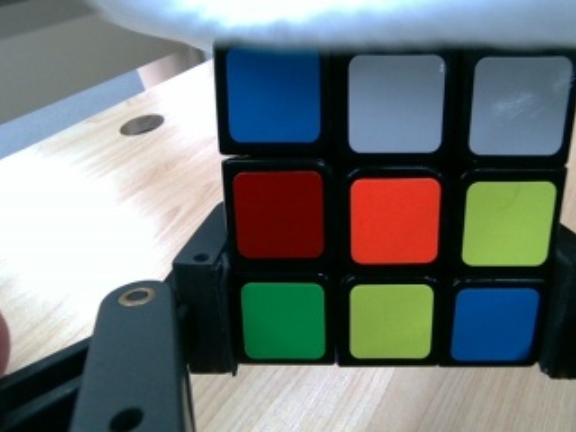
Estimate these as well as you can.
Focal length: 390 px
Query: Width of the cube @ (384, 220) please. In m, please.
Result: 0.017 m.
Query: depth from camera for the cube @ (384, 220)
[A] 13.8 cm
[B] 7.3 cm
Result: B
